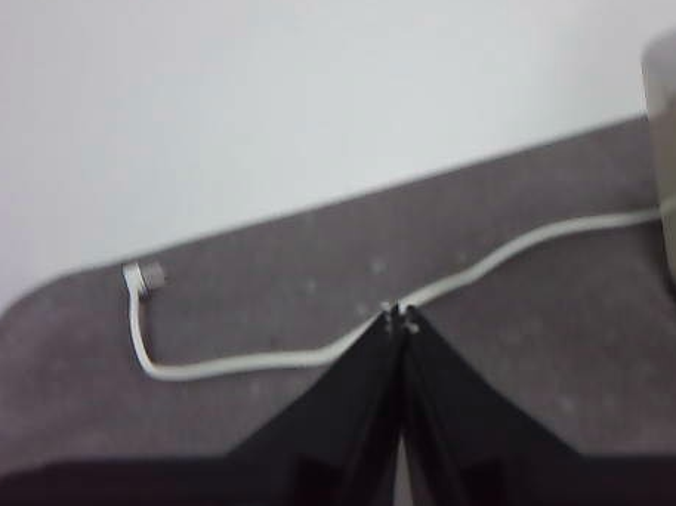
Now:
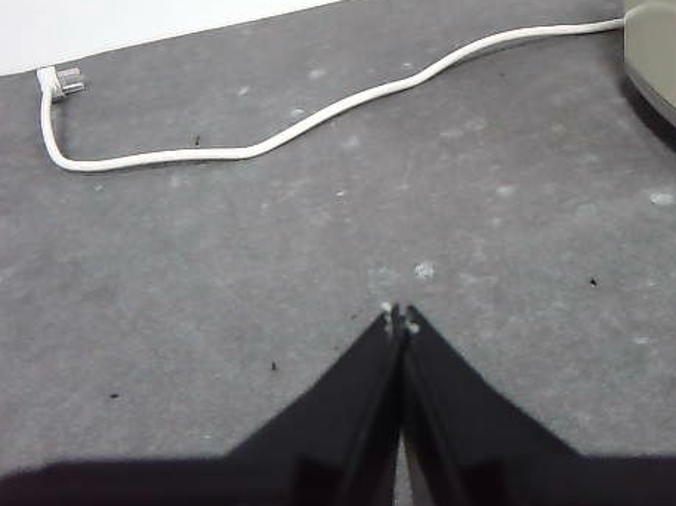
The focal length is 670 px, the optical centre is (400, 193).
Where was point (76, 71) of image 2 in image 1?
[157, 266]
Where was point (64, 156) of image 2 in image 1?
[152, 360]
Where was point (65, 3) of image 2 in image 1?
[149, 203]
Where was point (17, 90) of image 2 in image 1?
[102, 285]
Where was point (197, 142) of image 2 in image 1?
[272, 344]
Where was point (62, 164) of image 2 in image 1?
[151, 371]
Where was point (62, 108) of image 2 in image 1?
[147, 306]
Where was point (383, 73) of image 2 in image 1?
[441, 267]
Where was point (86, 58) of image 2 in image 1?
[164, 249]
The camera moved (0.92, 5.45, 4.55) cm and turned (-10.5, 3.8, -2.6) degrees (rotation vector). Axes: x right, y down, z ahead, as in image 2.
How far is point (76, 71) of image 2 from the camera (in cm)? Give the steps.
Match in image 1: (157, 266)
Lens distortion: small
Without the rotation = (157, 266) rotated by (10.5, -3.8, 2.6) degrees = (105, 131)
Disparity in y = 131 − 71 = 60 px
Pixels from centre = 131 − 193 = -62 px
Depth = (focal length × move down − pixels from centre × move ahead) / disparity = (670 × 5.45 − (-62) × 4.55) / 60 = (3651.5 − (-282.1)) / 60 = 3933.6 / 60 = 65.6 cm
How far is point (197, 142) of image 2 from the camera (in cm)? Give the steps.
Match in image 1: (272, 344)
Lens distortion: small
Without the rotation = (272, 344) rotated by (10.5, -3.8, 2.6) degrees = (225, 213)
Disparity in y = 213 − 142 = 71 px
Pixels from centre = 213 − 193 = 20 px
Depth = (focal length × move down − pixels from centre × move ahead) / disparity = (670 × 5.45 − 20 × 4.55) / 71 = (3651.5 − 91) / 71 = 3560.5 / 71 = 50.1 cm
